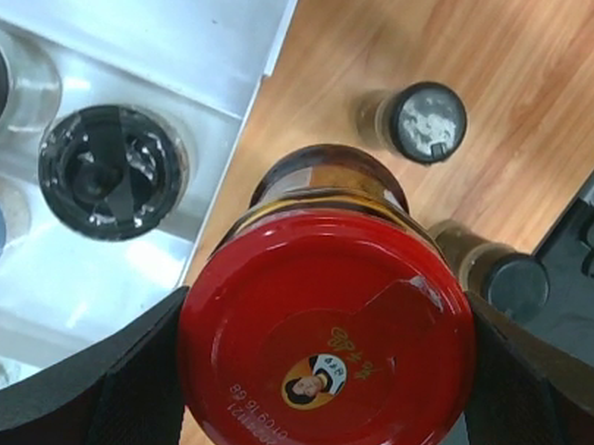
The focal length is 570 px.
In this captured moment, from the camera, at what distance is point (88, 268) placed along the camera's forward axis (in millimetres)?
374

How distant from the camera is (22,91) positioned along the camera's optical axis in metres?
0.29

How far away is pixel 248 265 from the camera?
0.380 feet

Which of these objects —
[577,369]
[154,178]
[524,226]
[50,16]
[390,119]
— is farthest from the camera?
[524,226]

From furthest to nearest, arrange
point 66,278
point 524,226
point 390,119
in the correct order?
1. point 524,226
2. point 66,278
3. point 390,119

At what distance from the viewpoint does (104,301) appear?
1.245 feet

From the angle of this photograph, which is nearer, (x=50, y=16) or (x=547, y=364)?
(x=547, y=364)

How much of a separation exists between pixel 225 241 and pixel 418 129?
17.6cm

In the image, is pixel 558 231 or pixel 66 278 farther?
pixel 558 231

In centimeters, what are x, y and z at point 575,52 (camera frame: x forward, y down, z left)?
(39.0, -12.0, -19.7)

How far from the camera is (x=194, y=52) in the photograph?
357 mm

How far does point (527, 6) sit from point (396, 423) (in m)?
0.35

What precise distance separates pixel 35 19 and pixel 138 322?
29.3 centimetres

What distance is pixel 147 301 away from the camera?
383mm

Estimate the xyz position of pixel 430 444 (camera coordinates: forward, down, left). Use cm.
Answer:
(12.1, 4.8, -2.9)

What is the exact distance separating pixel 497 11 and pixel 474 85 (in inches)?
2.05

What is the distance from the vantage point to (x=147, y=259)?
1.239 feet

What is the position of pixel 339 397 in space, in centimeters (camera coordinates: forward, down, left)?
(12.0, 3.7, -0.9)

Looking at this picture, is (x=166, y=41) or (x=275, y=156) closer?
(x=166, y=41)

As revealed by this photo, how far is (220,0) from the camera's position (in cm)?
35.4

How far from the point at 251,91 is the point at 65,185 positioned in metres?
0.15

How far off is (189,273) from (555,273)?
0.27 metres

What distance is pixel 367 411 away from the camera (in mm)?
120
